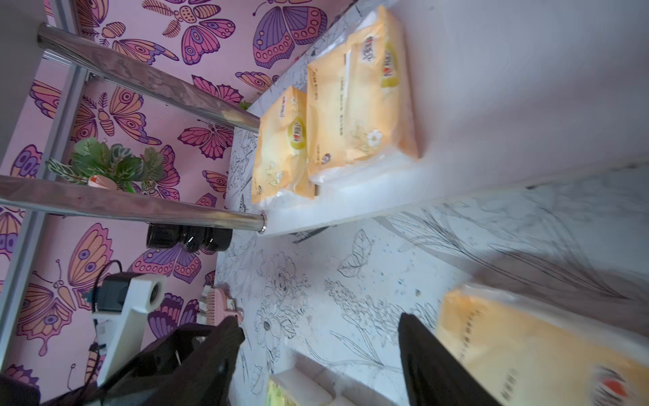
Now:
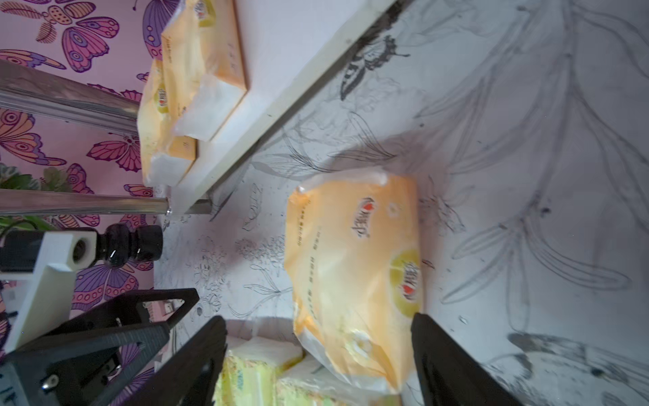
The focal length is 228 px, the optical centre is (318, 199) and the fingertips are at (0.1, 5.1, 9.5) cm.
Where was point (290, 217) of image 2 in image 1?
[448, 321]
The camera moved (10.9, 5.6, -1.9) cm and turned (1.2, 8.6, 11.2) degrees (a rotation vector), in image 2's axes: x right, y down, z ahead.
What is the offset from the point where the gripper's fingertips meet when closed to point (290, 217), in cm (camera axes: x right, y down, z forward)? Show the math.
Same point in image 1: (448, 321)
Lens distortion: small
With the camera's turn undone = (448, 321) rotated by (-1.2, -8.6, -11.2) degrees = (427, 295)
Disparity in x = 427 - 290 = 137 px
Pixels from centre = 427 - 318 = 109 px
Depth = (focal length * move right - pixels from centre * move ahead) / disparity = (228 * 10.9 - 109 * (-1.9)) / 137 = (2485.2 - (-207.1)) / 137 = 2692.3 / 137 = 19.7 cm
Right of the camera = (x - centre x) * depth / focal length = (290 - 318) * 19.7 / 228 = -2.4 cm
Down from the camera = (y - centre y) * depth / focal length = (217 - 199) * 19.7 / 228 = 1.6 cm
Offset = (right, down, depth) - fingertips = (-2.4, 1.6, 19.7) - (0.1, 5.1, 9.5) = (-2.5, -3.5, 10.2) cm
Between the fingers? no
